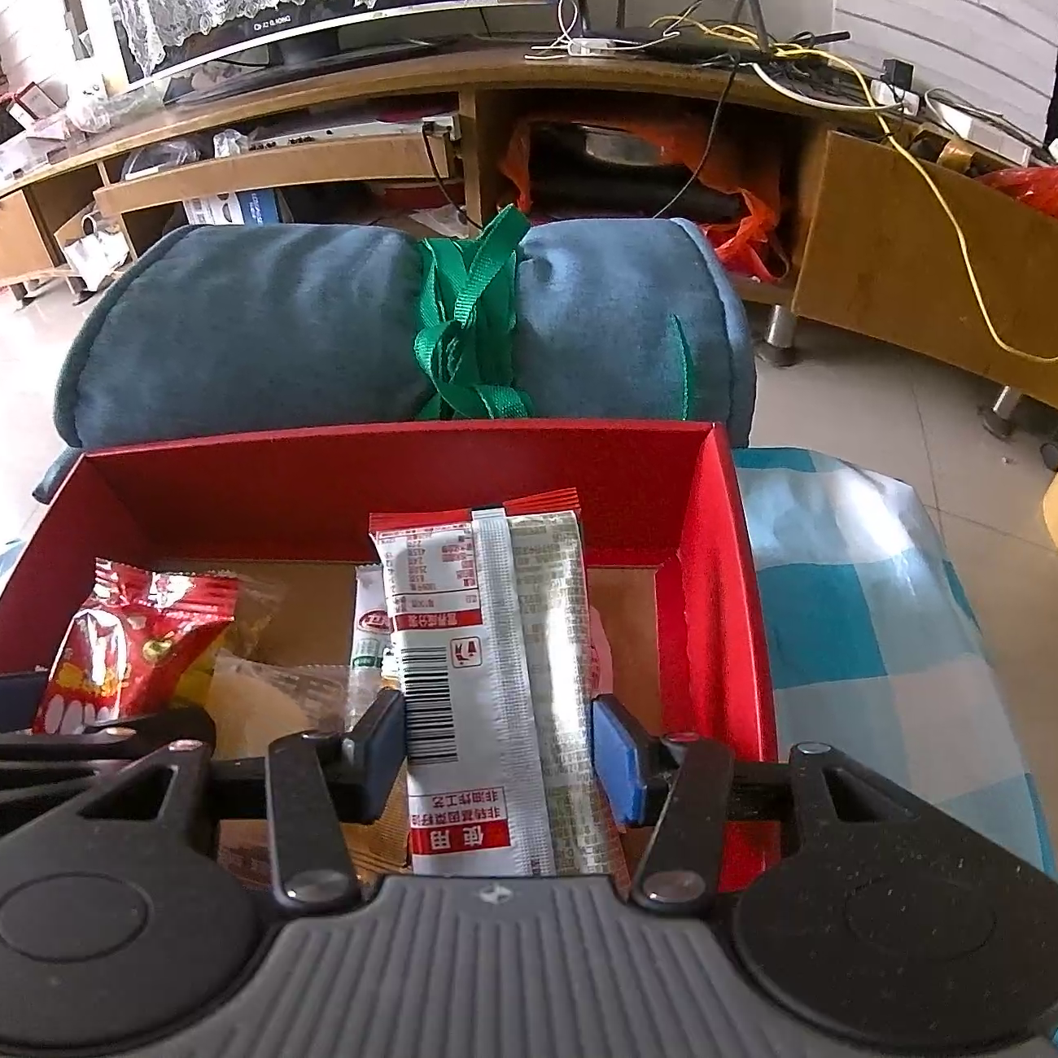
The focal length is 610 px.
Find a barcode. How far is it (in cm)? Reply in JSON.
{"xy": [423, 666], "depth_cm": 14.3}
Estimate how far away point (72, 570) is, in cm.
22.7
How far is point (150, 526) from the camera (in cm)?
26.3
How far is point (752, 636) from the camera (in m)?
0.146
